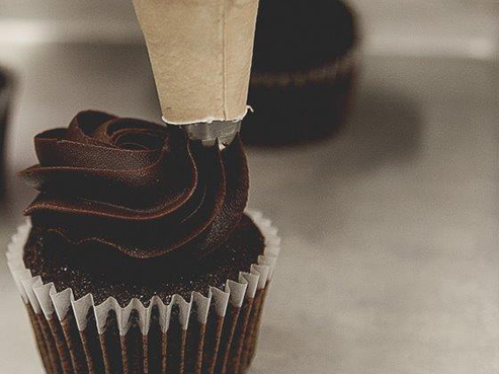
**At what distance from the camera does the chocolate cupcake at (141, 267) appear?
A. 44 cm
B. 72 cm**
A.

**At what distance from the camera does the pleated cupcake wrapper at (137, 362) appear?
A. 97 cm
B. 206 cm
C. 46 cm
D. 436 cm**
C.

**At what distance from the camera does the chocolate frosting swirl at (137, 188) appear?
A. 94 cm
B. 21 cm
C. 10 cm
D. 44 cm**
D.

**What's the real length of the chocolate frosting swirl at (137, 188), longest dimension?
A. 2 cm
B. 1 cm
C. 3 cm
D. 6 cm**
D.

